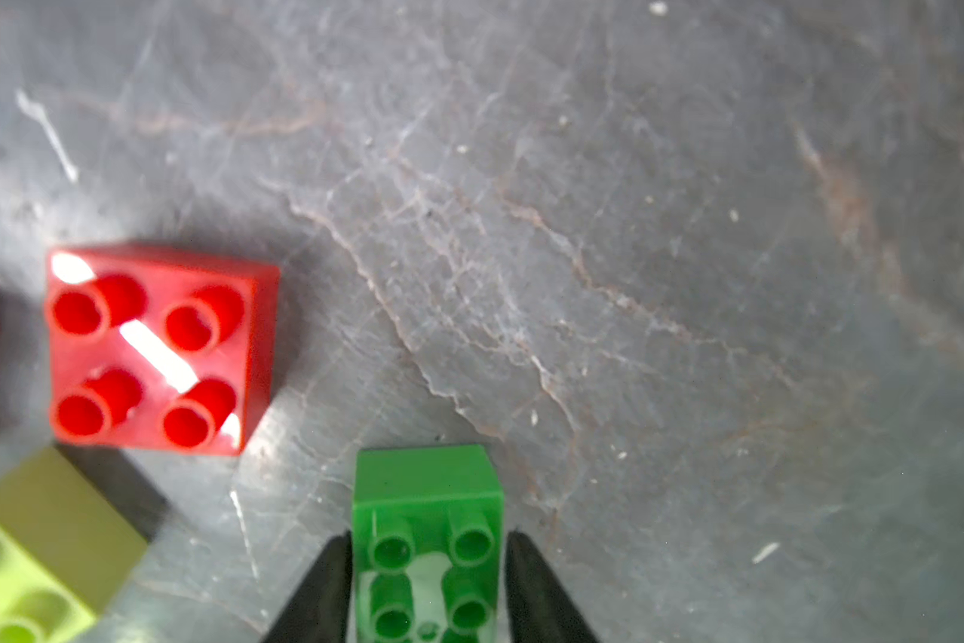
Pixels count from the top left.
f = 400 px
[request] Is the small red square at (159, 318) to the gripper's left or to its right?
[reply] left
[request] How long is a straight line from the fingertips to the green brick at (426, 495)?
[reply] about 2.1 centimeters
